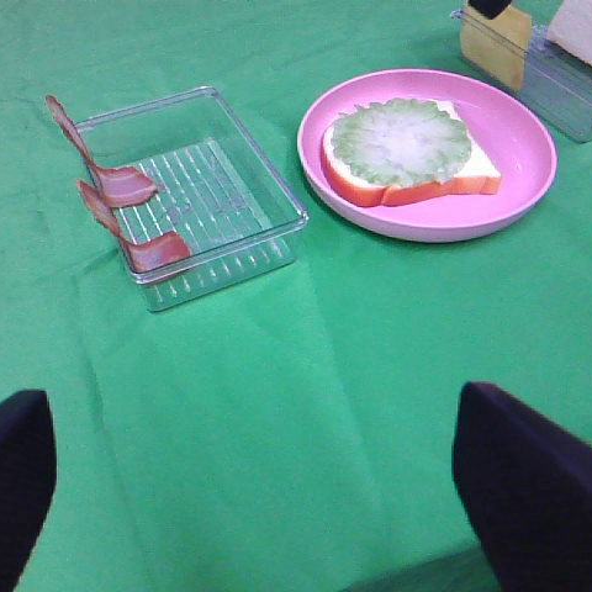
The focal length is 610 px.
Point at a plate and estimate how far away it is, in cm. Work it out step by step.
Location: (513, 136)
Edges: (300, 155), (555, 155)
Span in pixels = 555 - 300 = 255 px
Physical span ≈ 20.7 cm
Depth = focal length · physical span / span in pixels = 610 · 20.7 / 255 = 49.5 cm
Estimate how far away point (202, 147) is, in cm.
56.5
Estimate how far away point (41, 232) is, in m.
0.500
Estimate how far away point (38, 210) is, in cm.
51.8
